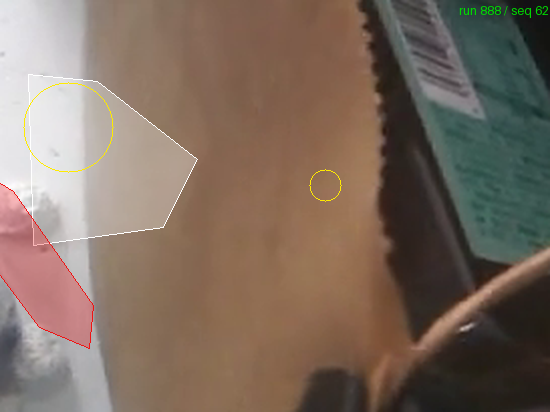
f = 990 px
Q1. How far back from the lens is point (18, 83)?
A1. ~38.5 centimetres

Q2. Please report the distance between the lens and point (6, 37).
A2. ~39.0 centimetres

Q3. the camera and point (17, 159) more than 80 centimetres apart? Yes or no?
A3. no

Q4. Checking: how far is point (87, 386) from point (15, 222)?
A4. ~6.4 centimetres

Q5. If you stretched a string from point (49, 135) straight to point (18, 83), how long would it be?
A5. ~2.3 centimetres

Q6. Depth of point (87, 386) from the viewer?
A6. ~35.9 centimetres

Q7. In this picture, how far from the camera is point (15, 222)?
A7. ~36.7 centimetres

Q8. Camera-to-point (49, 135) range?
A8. ~38.2 centimetres

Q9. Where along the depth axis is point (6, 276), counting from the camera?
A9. ~36.6 centimetres

